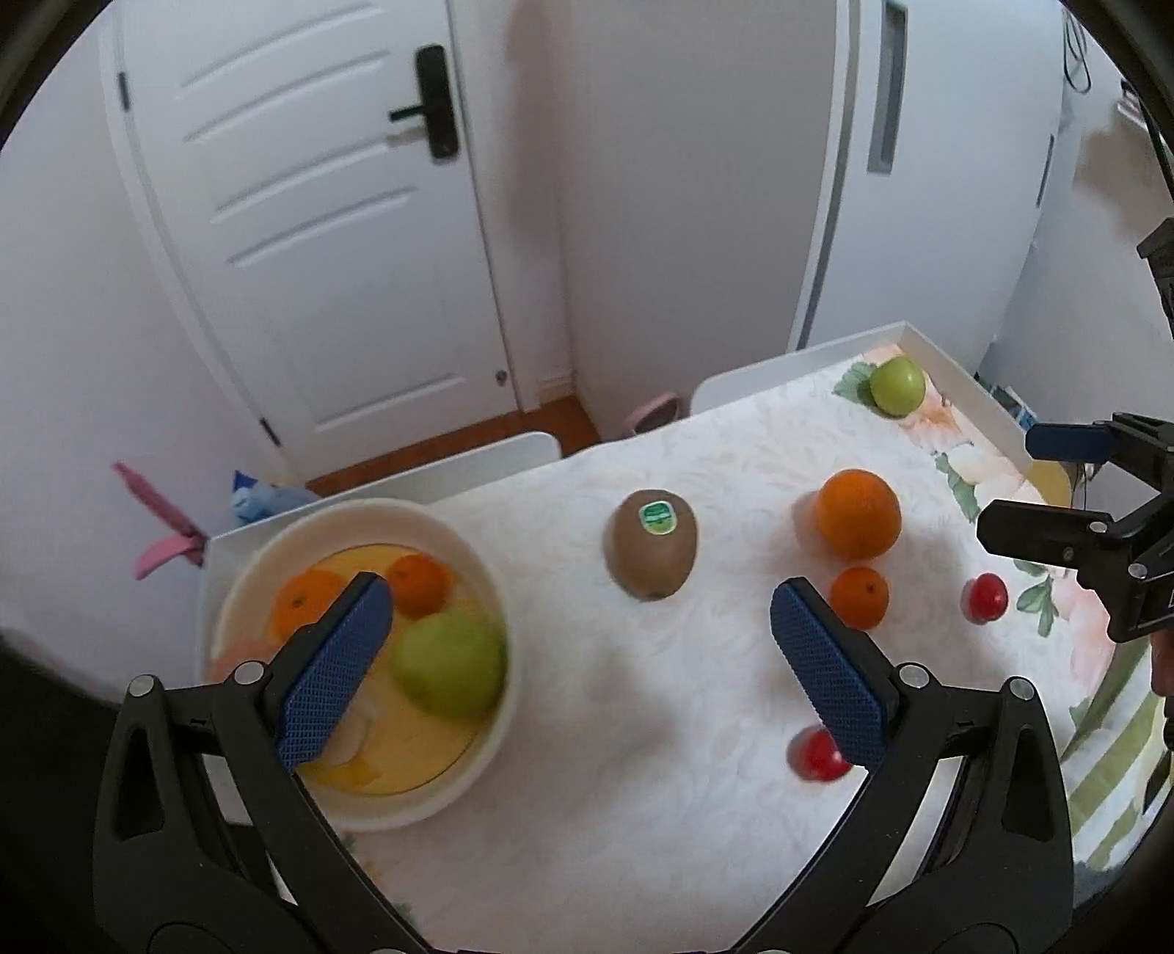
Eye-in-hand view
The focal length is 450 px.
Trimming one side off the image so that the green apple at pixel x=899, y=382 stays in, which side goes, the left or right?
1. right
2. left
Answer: 2.
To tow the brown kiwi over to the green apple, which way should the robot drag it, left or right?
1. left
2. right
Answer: 2.
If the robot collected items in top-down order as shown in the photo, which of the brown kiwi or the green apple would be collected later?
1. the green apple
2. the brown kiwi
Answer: 2.
